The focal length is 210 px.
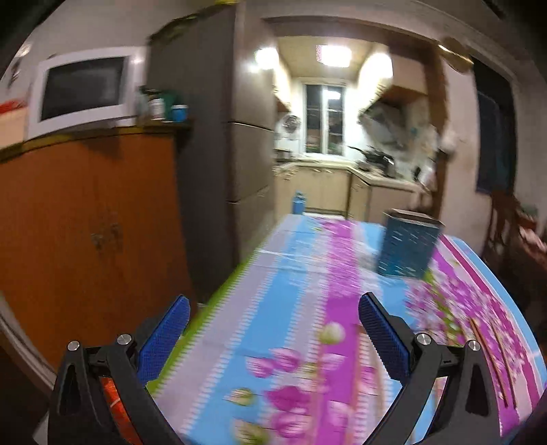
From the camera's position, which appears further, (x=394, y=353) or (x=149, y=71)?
(x=149, y=71)

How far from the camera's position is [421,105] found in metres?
1.36

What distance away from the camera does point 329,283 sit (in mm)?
435

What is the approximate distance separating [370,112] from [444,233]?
182.8cm

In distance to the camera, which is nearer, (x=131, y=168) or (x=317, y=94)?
(x=131, y=168)

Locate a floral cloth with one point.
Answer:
(294, 260)

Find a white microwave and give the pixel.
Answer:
[82,89]

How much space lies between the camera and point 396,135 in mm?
1927

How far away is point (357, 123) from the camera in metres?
3.06

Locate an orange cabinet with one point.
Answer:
[85, 223]

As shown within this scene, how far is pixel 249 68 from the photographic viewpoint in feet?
2.55

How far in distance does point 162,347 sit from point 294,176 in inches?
120.52

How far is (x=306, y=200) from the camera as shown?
10.917 feet

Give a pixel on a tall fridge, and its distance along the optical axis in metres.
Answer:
(219,113), 0.787 metres

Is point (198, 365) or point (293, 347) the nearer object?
point (198, 365)

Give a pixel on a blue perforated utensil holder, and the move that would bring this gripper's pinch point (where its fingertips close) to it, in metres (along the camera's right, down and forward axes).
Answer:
(407, 246), offset (0.304, -0.004, 0.276)

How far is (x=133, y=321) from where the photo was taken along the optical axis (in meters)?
0.64

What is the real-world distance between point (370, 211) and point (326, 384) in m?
1.75

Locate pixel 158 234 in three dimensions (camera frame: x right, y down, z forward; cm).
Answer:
(-47.7, 0.5, 78.4)

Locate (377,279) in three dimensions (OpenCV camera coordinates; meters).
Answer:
(0.243, 0.108, 0.437)

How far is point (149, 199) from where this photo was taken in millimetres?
710

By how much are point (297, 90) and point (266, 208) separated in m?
2.97
